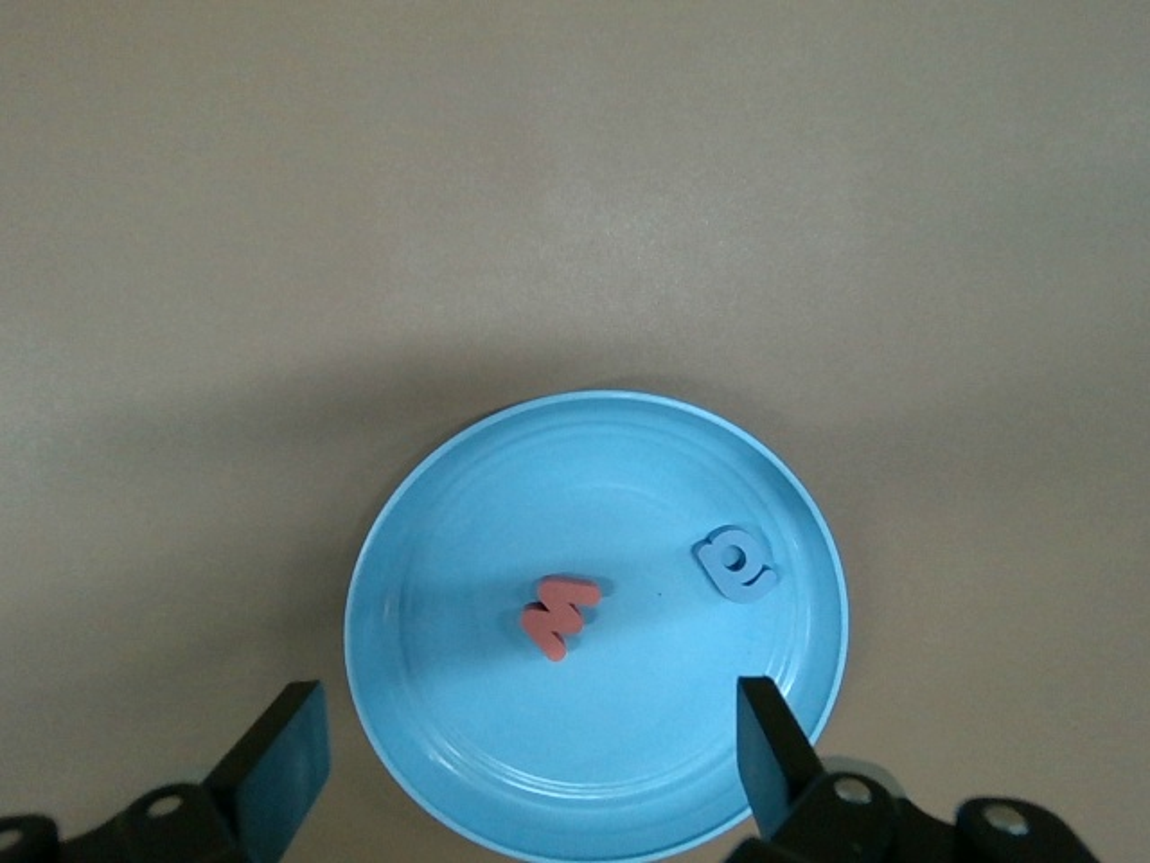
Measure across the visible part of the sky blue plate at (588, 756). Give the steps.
Real size ≈ 19.5 cm
Edges: (345, 626), (847, 626)
Apparent size = 847 - 345 = 502 px
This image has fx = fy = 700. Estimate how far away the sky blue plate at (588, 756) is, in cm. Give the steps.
Depth = focal length * real size / apparent size = 700 * 19.5 / 502 = 27.2 cm
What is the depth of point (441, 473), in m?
0.262
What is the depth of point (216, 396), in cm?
27.3
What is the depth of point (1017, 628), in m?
0.306
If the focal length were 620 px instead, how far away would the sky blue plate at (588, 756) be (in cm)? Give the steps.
Depth = focal length * real size / apparent size = 620 * 19.5 / 502 = 24.1 cm
